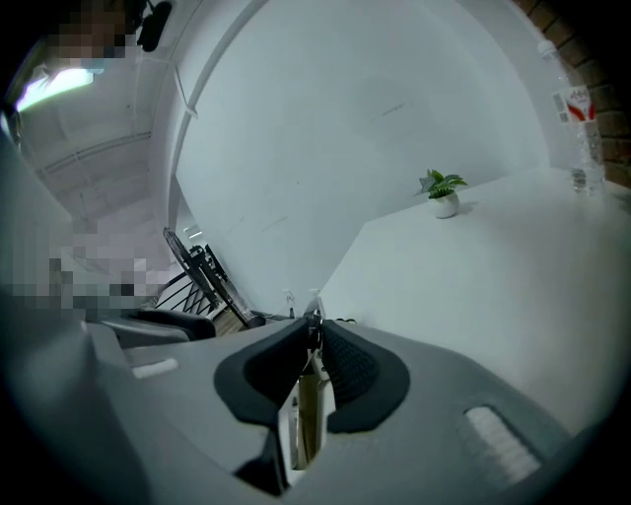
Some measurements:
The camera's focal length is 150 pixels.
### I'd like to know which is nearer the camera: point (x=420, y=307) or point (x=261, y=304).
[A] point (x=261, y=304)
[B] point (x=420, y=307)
B

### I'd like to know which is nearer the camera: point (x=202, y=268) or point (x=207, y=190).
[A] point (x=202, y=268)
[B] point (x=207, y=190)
B

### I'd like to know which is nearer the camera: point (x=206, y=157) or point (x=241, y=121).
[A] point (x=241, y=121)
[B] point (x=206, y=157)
A

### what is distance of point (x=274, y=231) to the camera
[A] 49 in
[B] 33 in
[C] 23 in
B

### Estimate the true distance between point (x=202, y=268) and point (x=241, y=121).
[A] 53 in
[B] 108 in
A

